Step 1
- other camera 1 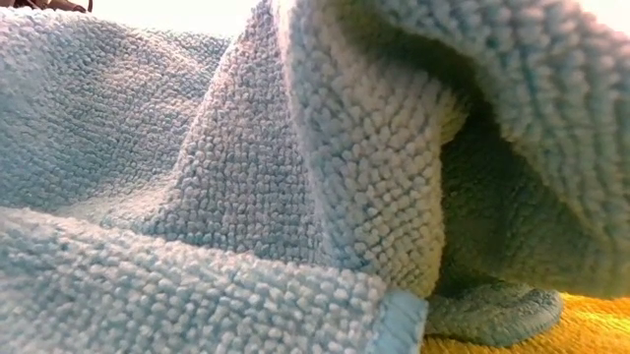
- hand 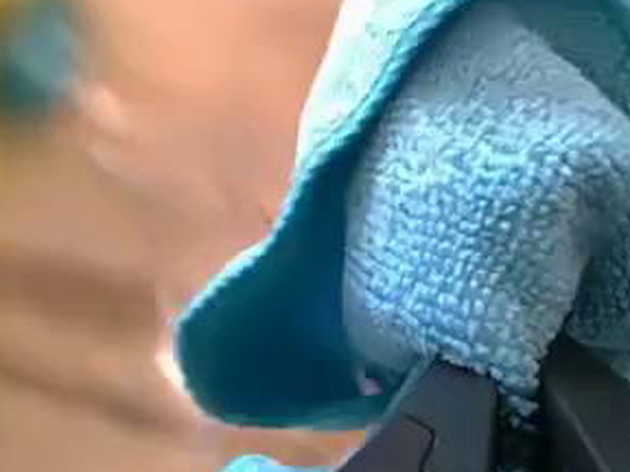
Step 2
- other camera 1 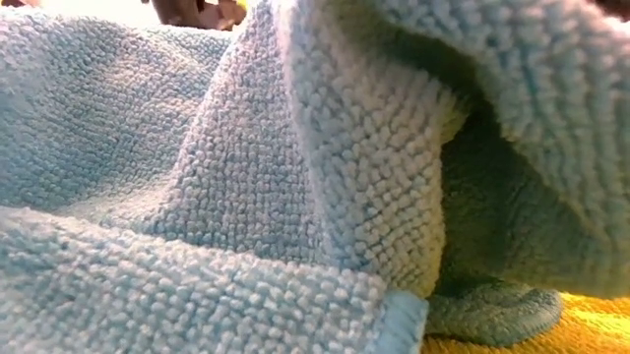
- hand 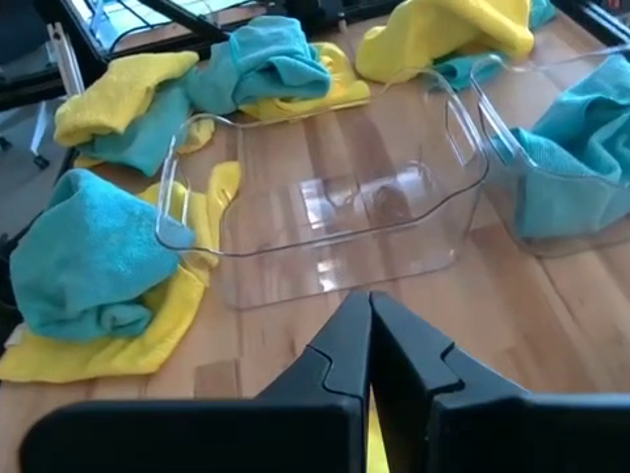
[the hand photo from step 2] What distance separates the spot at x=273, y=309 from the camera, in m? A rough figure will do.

0.38 m

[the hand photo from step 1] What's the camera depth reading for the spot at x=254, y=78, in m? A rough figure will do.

0.49 m

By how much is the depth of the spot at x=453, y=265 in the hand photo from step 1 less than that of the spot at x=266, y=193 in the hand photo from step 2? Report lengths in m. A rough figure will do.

0.39 m

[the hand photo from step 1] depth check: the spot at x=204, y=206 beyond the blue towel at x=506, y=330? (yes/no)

yes

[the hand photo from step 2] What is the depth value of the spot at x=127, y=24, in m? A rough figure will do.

0.82 m

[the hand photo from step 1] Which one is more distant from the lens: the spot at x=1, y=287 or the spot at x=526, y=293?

the spot at x=1, y=287

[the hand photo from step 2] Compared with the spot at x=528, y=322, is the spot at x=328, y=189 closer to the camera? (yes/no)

no

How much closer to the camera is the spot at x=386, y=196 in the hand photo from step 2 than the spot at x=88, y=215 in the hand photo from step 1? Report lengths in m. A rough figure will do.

0.07 m

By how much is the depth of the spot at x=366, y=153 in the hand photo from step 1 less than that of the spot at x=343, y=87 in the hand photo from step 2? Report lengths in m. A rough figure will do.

0.45 m

